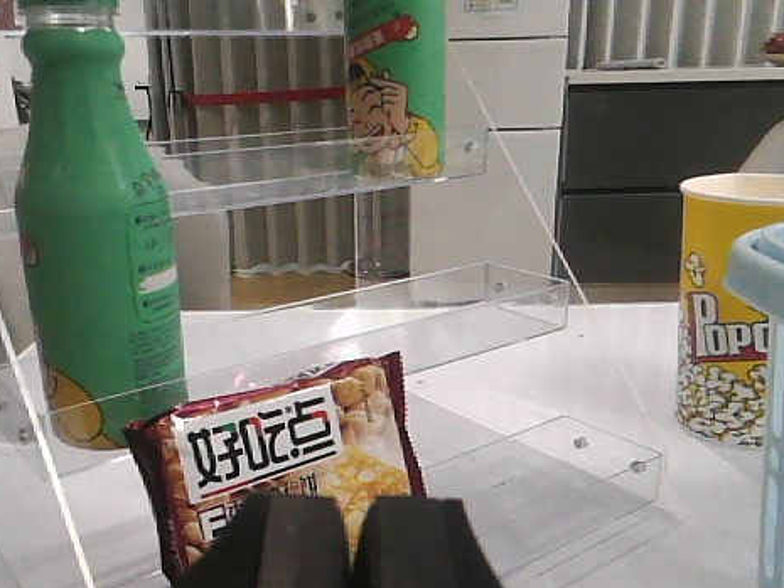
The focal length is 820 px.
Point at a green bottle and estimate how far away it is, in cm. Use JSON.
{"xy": [93, 206], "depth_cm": 34.5}
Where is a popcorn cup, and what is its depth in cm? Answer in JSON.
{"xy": [722, 336], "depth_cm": 57.2}
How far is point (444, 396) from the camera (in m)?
0.70
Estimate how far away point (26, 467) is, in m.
0.59
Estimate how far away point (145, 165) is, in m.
0.36
